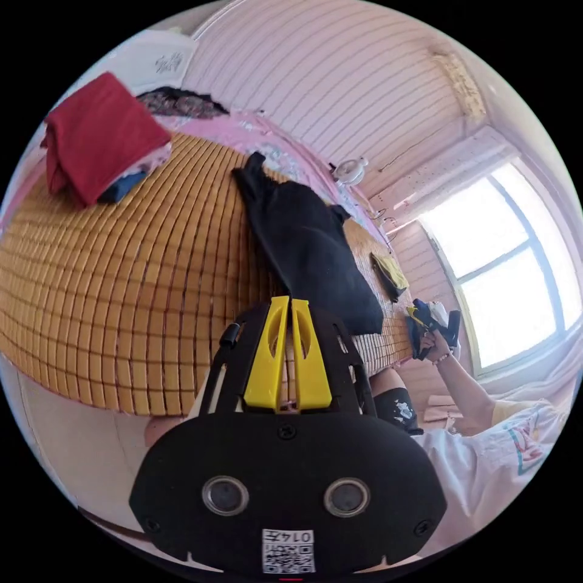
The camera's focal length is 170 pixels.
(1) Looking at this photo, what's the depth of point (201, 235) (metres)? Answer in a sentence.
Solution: Relative to the camera, point (201, 235) sits at a depth of 0.29 meters.
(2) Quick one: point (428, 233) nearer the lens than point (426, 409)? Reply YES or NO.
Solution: NO.
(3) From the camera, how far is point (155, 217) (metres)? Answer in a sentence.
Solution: In this image, the depth of point (155, 217) is roughly 0.24 meters.
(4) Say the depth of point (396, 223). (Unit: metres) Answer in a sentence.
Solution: From the viewpoint of this photo, point (396, 223) is 1.57 meters away.
